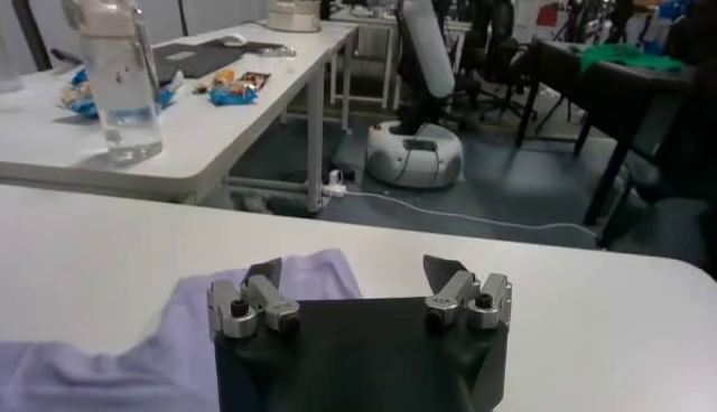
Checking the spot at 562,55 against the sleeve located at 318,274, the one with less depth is the sleeve located at 318,274.
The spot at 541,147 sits two hundred ninety-three centimetres from the camera.
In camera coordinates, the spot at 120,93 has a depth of forty-seven centimetres.
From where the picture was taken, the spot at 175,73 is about eighty-two centimetres away.
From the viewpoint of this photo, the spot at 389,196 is two hundred nine centimetres away.
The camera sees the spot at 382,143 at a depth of two hundred five centimetres.
